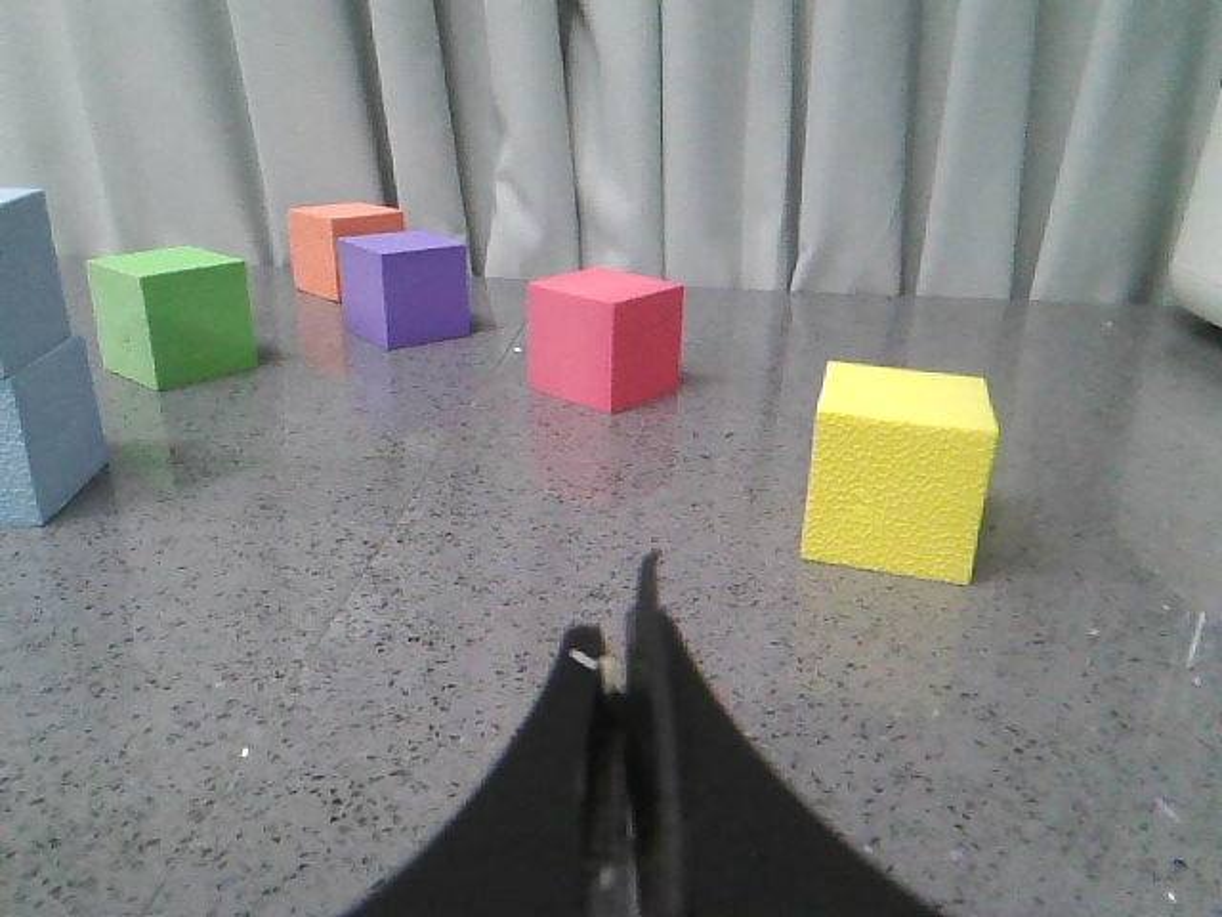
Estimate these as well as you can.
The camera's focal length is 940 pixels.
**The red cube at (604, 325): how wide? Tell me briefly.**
Probably around 3.3 inches.

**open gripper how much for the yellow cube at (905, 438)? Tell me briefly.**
Roughly 2.3 inches.

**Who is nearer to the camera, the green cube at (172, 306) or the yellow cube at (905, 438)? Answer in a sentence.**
That's the yellow cube.

